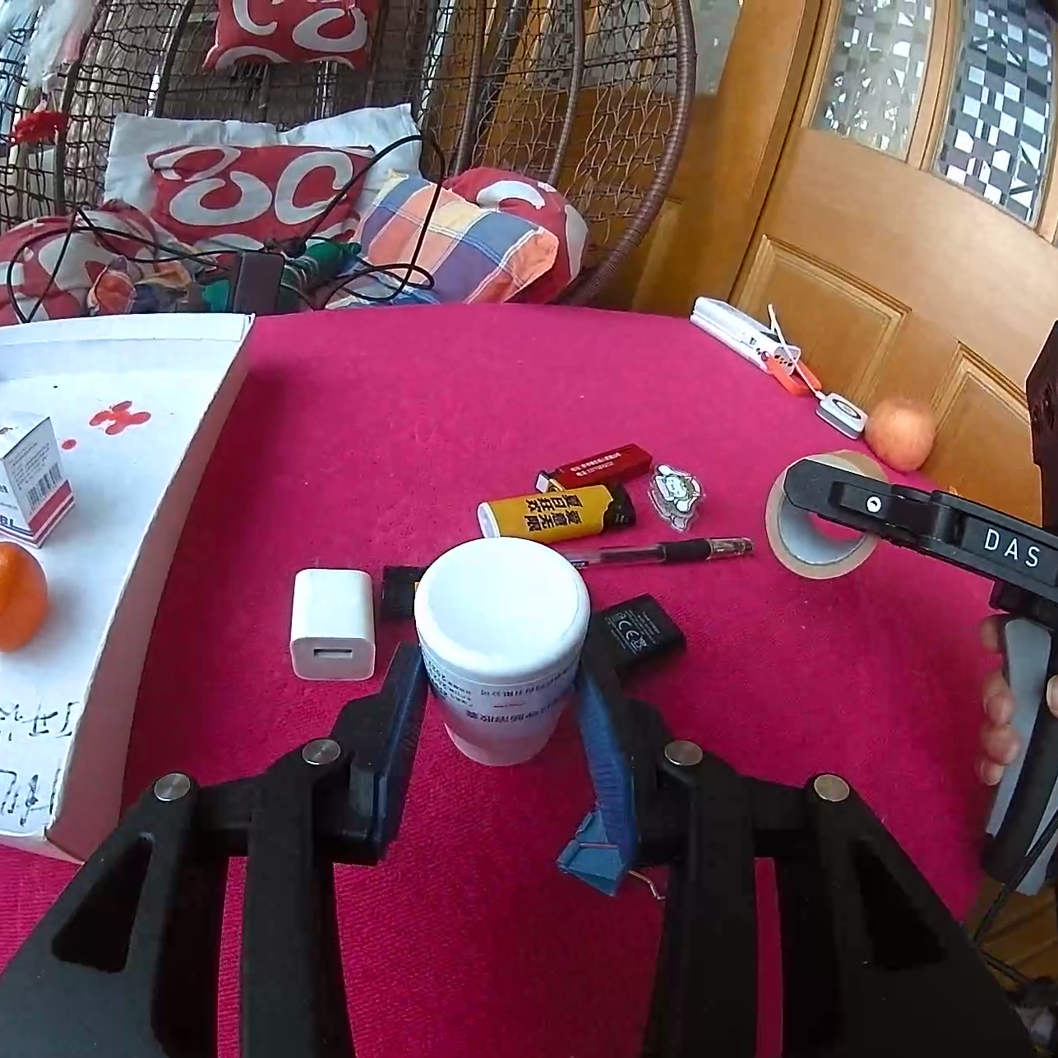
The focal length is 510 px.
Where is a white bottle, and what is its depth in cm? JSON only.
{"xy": [501, 642], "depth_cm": 9.5}
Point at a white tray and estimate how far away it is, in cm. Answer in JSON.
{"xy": [128, 514], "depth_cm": 18.2}
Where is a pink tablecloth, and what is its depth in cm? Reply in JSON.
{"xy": [422, 394], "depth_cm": 30.9}
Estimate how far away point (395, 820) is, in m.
0.07
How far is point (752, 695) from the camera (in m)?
0.19
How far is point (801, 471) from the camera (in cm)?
16.9
